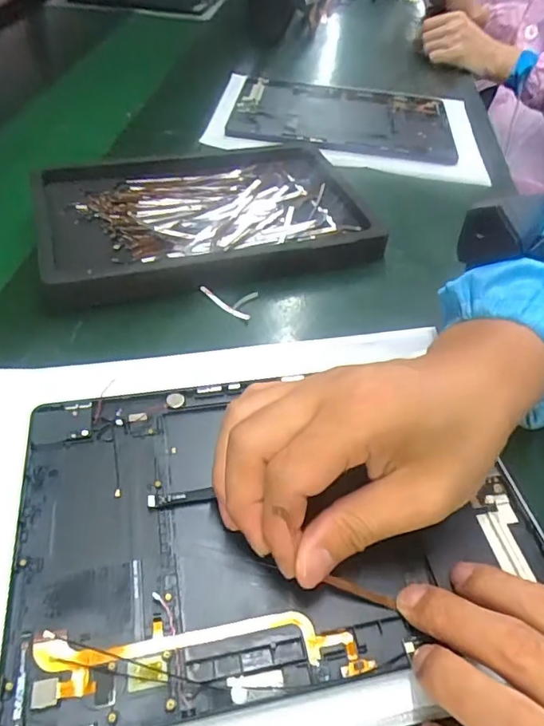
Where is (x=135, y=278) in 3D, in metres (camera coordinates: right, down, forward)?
(-0.087, -0.054, 0.328)

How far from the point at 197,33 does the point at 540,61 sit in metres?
0.49

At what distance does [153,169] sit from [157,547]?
1.030 feet

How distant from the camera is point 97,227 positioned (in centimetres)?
37.0

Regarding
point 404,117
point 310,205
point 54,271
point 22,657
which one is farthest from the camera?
point 404,117

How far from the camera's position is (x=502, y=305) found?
263 millimetres

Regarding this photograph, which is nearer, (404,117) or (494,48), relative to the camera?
(404,117)

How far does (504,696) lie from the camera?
16.0cm

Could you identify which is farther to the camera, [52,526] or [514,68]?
[514,68]

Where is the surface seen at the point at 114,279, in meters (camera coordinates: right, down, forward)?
(-0.099, -0.052, 0.324)

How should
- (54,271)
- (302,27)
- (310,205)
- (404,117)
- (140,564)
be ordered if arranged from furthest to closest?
(302,27)
(404,117)
(310,205)
(54,271)
(140,564)

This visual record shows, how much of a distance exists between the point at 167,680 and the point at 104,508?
0.263 feet

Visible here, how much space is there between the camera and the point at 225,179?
1.420ft

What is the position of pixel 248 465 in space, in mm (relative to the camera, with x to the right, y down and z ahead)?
(-10, 43, 215)

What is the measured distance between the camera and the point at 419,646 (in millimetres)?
209

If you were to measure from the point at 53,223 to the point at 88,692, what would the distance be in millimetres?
294

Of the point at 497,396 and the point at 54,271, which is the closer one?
the point at 497,396

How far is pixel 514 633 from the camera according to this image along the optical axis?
180mm

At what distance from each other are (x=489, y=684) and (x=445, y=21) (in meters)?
0.82

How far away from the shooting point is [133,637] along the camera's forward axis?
0.674 ft

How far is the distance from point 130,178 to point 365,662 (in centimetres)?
37.7

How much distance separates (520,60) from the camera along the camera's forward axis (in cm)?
71.4

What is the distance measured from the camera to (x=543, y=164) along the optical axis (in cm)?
82.1
